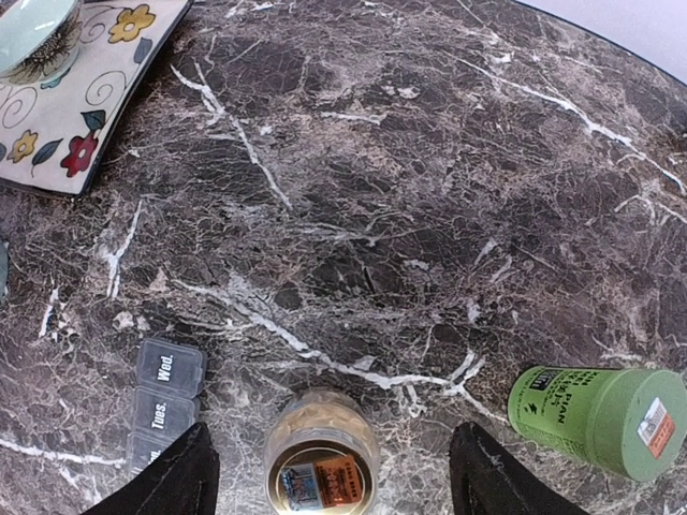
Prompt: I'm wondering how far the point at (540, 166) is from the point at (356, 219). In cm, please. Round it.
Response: roughly 15 centimetres

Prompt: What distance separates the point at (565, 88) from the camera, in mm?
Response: roughly 263 millimetres

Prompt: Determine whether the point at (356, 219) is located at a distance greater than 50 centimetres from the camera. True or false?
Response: false

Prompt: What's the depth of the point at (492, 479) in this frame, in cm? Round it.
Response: roughly 7 centimetres

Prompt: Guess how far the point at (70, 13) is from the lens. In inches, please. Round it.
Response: roughly 8 inches

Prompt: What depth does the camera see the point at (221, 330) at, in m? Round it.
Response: roughly 0.21 metres

